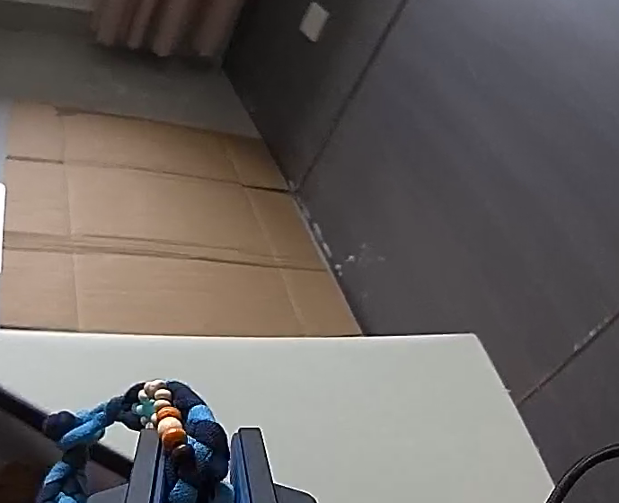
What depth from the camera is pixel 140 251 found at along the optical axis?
0.994 metres

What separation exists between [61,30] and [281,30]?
67.6cm

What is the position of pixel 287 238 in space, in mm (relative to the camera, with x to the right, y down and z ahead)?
(-50, -29, 1236)

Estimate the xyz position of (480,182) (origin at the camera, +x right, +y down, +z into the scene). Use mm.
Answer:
(293, -118, 908)

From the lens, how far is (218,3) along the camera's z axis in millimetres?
1540

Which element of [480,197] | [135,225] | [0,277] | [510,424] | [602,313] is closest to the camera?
[510,424]

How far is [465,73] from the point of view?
941 mm

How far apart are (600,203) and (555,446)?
1.151ft

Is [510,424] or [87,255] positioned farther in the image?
[87,255]

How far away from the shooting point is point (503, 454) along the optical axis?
0.375 meters

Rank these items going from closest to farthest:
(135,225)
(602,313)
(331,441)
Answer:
(331,441)
(602,313)
(135,225)

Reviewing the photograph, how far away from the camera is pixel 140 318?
0.879 metres

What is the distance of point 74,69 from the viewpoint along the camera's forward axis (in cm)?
136.9

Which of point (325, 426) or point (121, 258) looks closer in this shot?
point (325, 426)

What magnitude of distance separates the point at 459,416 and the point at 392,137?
0.798 meters

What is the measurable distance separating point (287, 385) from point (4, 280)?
0.672 metres

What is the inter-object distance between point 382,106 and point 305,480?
0.953 m

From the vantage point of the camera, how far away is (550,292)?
0.776 metres

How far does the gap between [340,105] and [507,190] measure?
1.684 ft

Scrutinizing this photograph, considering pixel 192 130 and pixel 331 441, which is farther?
pixel 192 130

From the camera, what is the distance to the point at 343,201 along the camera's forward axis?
1.216 meters

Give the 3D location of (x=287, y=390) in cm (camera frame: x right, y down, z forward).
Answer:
(-1.2, 8.3, 32.6)

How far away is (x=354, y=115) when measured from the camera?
1.198 m
